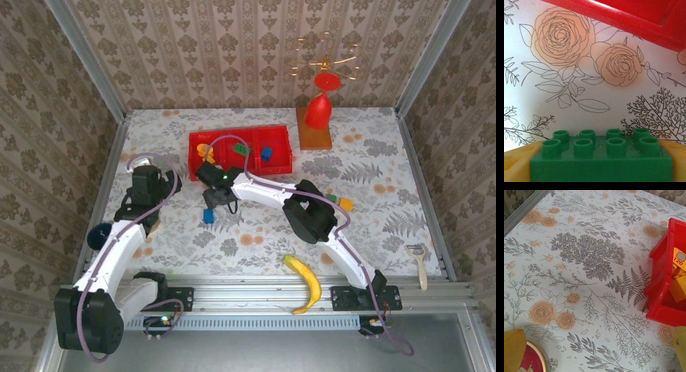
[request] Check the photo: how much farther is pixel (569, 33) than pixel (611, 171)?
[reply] Pixel (569, 33) sits 3.1 cm further back.
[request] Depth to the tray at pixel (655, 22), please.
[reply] Approximately 5.9 cm.
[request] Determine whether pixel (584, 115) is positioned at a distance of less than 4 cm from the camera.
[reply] nope
